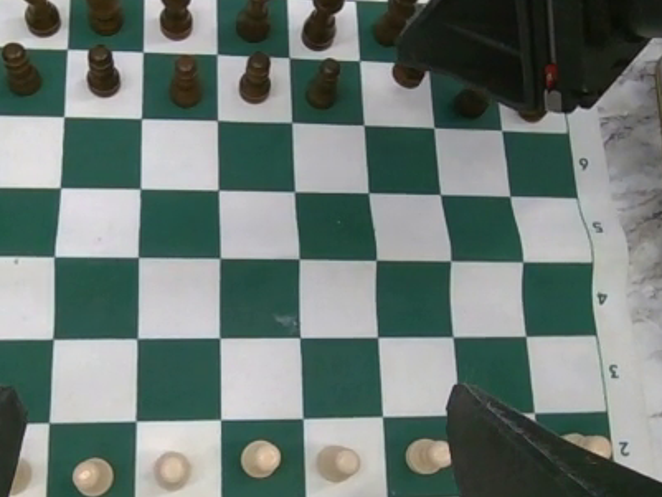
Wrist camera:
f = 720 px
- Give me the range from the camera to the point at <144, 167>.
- 34.0 centimeters
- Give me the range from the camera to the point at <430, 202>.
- 36.6 centimeters
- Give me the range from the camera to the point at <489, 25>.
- 29.2 centimeters
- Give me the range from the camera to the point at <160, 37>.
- 36.6 centimeters
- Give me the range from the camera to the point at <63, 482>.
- 28.7 centimeters
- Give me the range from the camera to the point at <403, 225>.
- 35.8 centimeters
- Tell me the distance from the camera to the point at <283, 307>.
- 33.2 centimeters
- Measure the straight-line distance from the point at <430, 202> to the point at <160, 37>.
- 15.9 centimeters
